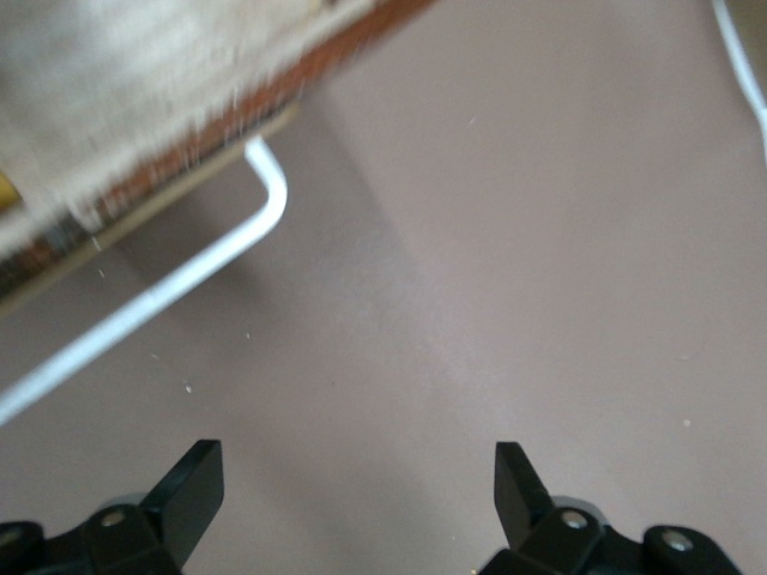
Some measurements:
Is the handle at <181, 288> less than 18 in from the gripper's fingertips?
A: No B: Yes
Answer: B
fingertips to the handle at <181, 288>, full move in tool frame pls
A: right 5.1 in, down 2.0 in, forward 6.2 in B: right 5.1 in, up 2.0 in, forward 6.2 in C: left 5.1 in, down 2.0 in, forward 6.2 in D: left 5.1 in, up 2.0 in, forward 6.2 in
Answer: D
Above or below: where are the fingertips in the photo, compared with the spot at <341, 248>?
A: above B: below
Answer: B
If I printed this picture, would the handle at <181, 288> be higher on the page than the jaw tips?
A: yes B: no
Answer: A
